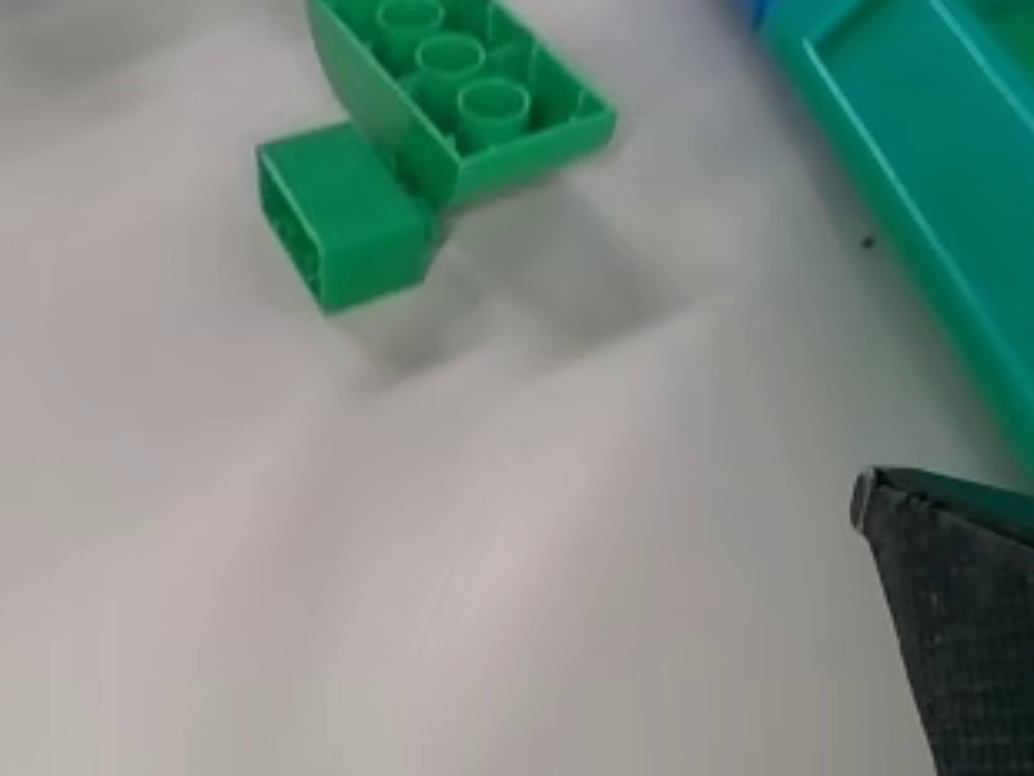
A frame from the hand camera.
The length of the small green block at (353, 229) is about 3 centimetres.
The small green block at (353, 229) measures 2 centimetres across.
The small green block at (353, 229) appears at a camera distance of 22 centimetres.
